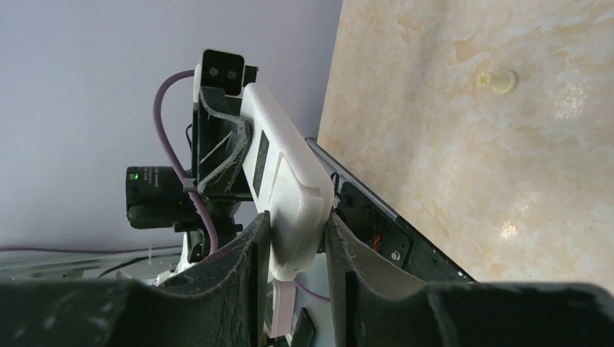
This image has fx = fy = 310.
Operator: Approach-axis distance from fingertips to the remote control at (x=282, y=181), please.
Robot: 0.4 in
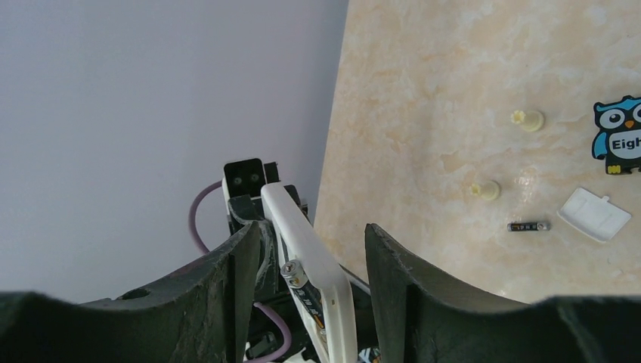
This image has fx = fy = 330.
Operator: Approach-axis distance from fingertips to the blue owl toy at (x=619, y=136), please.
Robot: 5.5 in
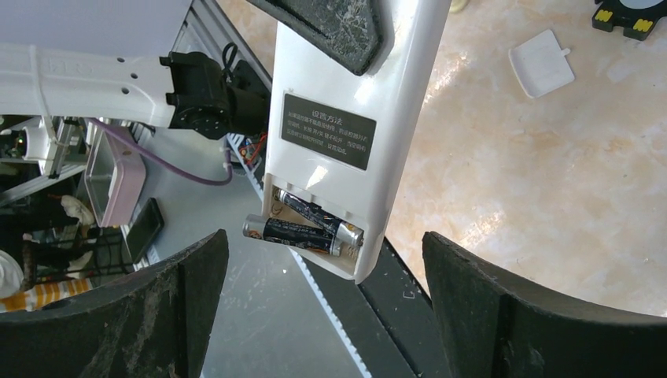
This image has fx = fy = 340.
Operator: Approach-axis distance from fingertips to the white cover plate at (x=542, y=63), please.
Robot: 7.2 in
